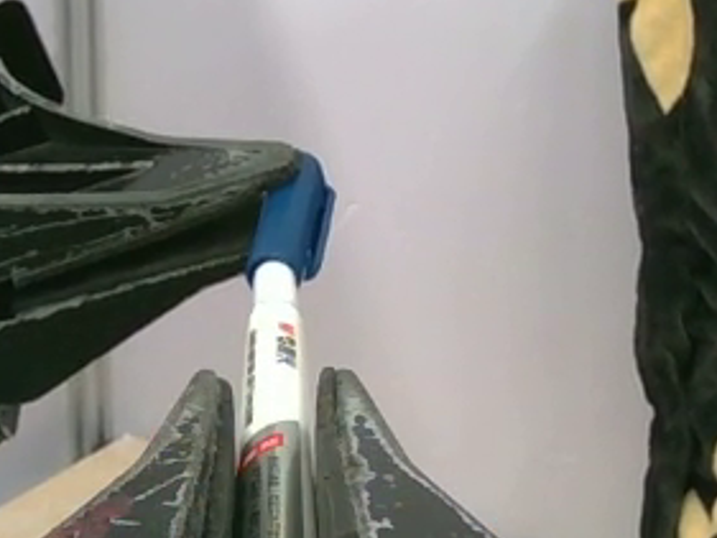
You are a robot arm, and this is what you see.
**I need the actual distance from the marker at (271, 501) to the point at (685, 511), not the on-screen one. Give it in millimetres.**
The distance is about 496 millimetres.

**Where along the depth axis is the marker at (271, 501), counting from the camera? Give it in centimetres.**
It's about 13 centimetres away.

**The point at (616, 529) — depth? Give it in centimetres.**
The depth is 84 centimetres.

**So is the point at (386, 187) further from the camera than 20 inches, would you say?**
yep

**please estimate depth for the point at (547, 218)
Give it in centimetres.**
About 81 centimetres.

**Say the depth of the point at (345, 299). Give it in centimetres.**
The depth is 91 centimetres.

